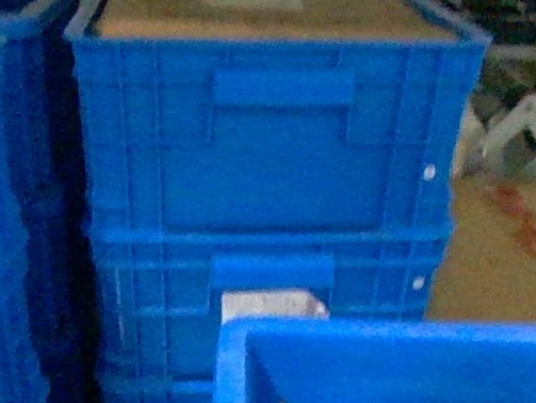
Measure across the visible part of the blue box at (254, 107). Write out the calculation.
Physical size ~ 29.4 cm
Endpoints: (82, 104), (462, 111)
Size in pixels = sqrt((462 - 82)**2 + (111 - 104)**2) = 380 px
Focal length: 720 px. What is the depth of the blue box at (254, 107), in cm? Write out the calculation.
Depth = focal length * physical size / size in pixels = 720 * 29.4 / 380 = 55.7 cm
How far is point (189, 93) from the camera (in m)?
0.54
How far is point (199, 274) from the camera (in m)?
0.61
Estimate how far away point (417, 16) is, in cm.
63.1
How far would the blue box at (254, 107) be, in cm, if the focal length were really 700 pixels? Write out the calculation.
Depth = focal length * physical size / size in pixels = 700 * 29.4 / 380 = 54.2 cm
